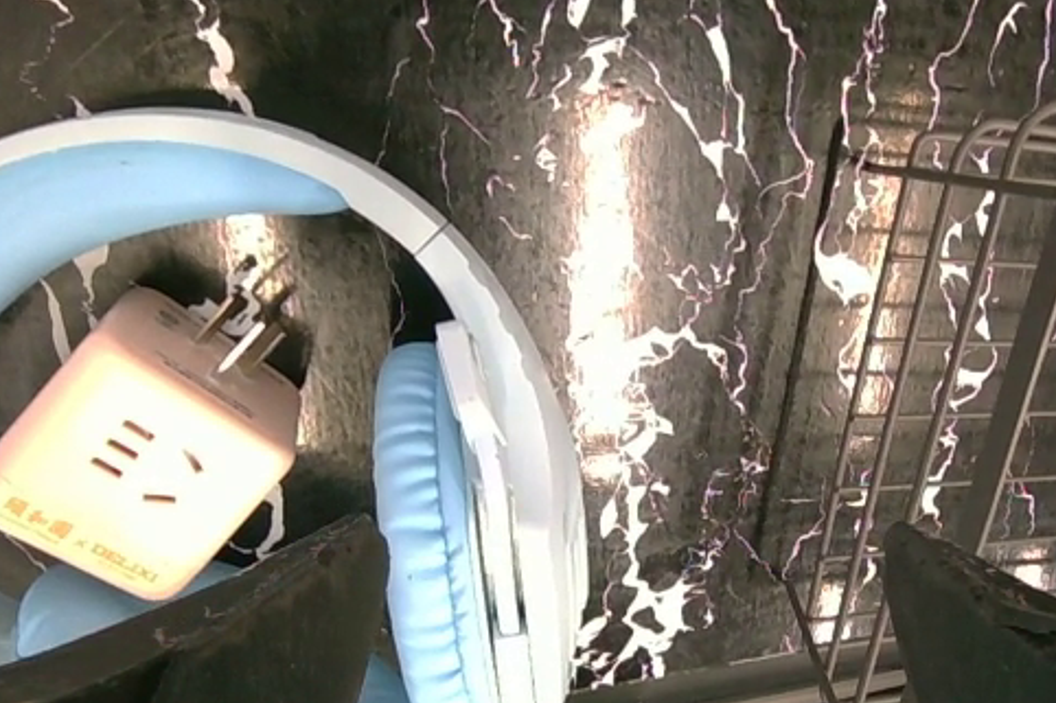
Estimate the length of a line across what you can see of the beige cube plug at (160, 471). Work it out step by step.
Physical size ≈ 5.7 cm
Opposite edges: (49, 382), (235, 531)
Size in the image = √((235 − 49)² + (531 − 382)²) = 238 px
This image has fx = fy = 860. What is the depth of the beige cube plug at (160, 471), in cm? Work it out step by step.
Distance = focal length × physical size / size in the image = 860 × 5.7 / 238 = 20.6 cm
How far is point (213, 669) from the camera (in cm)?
8.7
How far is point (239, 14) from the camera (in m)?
0.23
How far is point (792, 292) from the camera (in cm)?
31.3
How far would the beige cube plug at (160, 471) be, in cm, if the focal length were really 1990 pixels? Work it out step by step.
Distance = focal length × physical size / size in the image = 1990 × 5.7 / 238 = 47.7 cm
